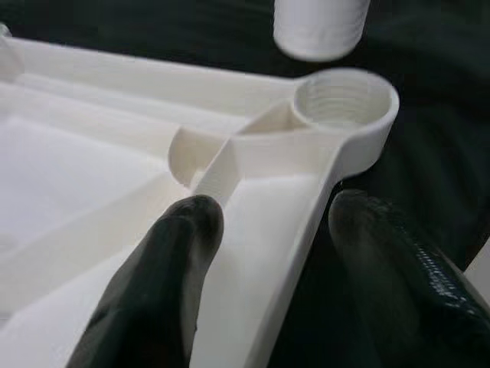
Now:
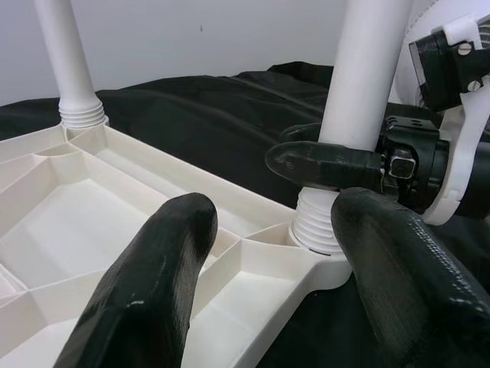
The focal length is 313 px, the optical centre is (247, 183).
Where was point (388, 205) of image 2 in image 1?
on the gripper
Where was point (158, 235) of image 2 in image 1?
on the gripper
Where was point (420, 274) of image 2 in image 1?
on the gripper
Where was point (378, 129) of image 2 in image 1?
out of view
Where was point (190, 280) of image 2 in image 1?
on the gripper
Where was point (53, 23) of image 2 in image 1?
out of view
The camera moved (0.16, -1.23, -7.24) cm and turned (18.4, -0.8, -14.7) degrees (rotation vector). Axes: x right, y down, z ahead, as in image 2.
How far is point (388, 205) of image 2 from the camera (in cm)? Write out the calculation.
Same point in image 1: it moves with the camera, so can't triangulate
Estimated depth ≈ 8.0 cm
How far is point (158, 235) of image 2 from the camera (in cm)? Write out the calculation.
Same point in image 1: it moves with the camera, so can't triangulate
Estimated depth ≈ 7.0 cm
